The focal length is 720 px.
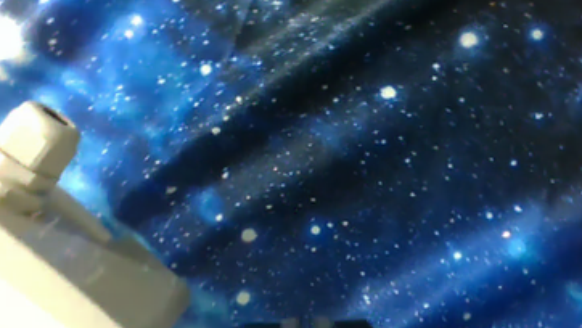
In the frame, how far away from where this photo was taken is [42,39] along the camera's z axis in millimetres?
431

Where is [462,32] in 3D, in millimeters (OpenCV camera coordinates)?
(96, -72, 413)

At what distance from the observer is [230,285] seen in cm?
43.7

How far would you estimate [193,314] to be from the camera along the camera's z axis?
44.1 centimetres

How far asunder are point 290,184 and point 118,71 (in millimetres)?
119

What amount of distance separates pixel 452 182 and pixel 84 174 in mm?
213

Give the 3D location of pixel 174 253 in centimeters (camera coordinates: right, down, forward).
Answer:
(-6.9, 5.4, 43.7)

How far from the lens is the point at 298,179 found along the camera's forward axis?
1.400 feet

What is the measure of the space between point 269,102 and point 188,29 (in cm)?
6.3

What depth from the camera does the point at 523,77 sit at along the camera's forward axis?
16.24 inches

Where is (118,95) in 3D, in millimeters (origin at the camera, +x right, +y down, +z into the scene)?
(-101, -38, 434)

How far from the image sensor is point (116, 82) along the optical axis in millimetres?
433

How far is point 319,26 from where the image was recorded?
41.6 centimetres

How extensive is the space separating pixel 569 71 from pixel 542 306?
0.438 feet

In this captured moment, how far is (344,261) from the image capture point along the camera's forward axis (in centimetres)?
42.8

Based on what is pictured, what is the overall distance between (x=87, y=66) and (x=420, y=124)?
0.20 meters

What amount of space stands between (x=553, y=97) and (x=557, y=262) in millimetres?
93

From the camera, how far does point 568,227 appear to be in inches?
16.24
